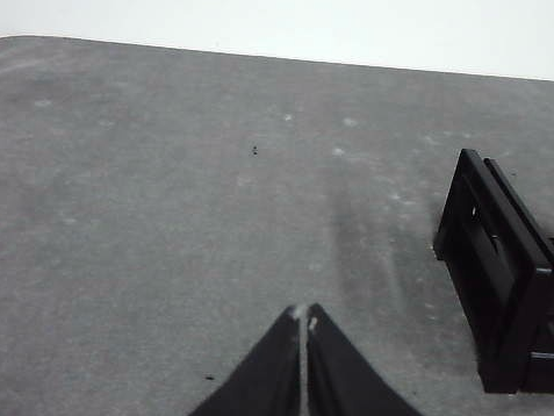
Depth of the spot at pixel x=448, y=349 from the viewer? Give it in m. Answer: Looks like 0.284 m.
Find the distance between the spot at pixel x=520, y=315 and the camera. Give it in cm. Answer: 23.7 cm or so.
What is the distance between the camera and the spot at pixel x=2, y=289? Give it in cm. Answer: Somewhere near 30.3 cm.
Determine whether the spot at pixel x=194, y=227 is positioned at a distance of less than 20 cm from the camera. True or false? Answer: false
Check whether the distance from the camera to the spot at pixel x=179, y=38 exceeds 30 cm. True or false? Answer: true
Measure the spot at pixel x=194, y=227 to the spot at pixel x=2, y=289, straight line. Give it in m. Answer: My estimate is 0.118 m.
